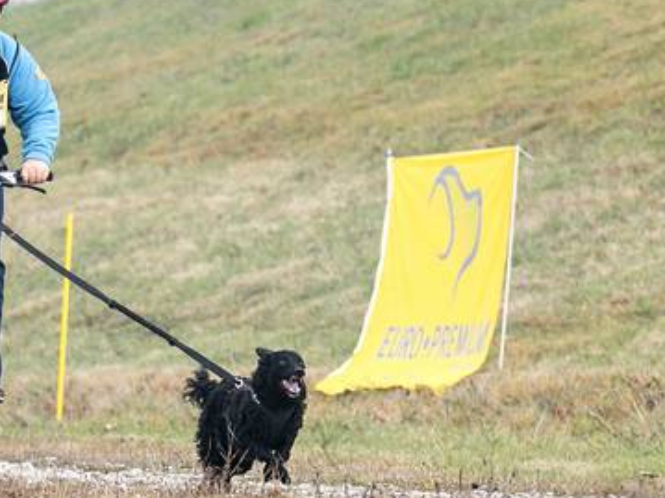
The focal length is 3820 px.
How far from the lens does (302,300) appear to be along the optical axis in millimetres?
44066

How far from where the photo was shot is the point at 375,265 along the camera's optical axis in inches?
1772

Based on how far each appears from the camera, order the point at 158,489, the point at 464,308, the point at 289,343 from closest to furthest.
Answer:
the point at 158,489
the point at 464,308
the point at 289,343

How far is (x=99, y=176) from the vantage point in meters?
69.0

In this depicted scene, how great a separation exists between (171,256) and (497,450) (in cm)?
2794

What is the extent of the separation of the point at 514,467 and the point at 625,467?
2.09 ft

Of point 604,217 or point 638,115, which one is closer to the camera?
point 604,217

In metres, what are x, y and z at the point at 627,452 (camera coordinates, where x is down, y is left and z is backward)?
(1.27, -1.83, -23.79)

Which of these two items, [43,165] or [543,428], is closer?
[43,165]

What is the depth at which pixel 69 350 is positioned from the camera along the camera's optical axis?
43333mm

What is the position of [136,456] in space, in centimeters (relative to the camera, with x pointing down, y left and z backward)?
(129, 122, -2375)

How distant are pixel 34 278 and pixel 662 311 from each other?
20168mm

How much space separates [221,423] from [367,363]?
15947mm

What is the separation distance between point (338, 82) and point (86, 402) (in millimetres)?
40366

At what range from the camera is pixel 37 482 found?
16609 mm

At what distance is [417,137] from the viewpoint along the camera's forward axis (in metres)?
61.1

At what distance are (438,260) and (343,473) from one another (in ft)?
45.3

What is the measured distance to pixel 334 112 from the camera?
228 ft

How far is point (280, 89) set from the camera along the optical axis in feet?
252

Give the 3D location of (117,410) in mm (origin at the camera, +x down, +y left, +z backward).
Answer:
(1407, 1876, -33352)

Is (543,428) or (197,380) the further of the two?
(543,428)

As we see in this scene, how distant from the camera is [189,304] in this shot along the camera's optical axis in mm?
46479

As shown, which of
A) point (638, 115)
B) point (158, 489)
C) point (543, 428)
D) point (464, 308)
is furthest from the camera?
point (638, 115)
